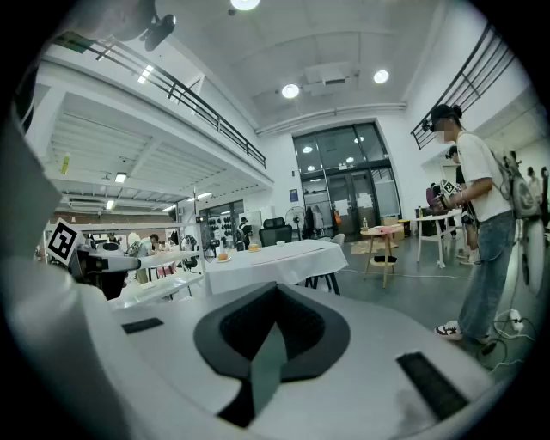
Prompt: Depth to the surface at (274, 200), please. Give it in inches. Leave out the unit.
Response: 192.8

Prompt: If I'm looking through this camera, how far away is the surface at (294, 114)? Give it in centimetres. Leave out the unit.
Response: 428.2

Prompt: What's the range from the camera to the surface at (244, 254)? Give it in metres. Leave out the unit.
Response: 1.268

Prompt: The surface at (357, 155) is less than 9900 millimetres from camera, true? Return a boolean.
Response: True

